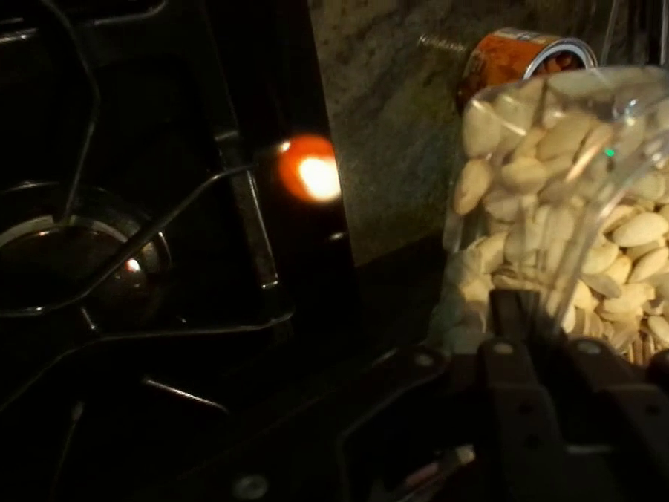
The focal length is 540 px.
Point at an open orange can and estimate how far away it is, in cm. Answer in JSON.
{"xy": [500, 63], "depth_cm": 39.0}
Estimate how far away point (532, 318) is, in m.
0.148
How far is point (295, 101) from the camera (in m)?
0.340
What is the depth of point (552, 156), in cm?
15.4
